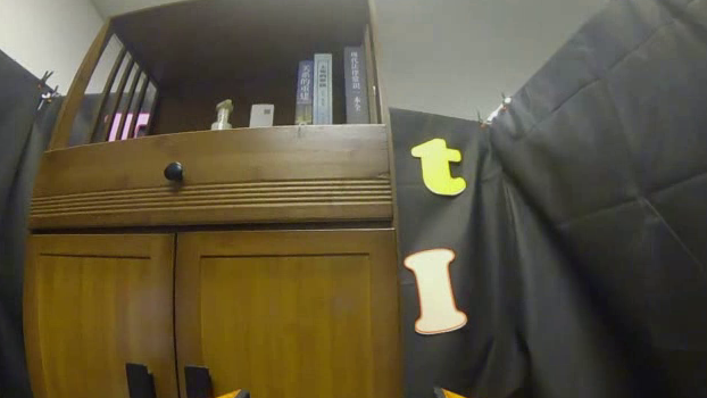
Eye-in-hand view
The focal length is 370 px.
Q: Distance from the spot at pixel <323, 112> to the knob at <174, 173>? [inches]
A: 12.6
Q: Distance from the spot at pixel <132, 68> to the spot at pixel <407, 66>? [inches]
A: 48.2
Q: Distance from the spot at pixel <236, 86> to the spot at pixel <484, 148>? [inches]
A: 40.7
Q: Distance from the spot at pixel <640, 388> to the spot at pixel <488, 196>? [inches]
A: 37.5
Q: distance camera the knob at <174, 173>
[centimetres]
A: 43.5
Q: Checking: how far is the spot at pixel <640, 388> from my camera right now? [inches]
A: 22.0
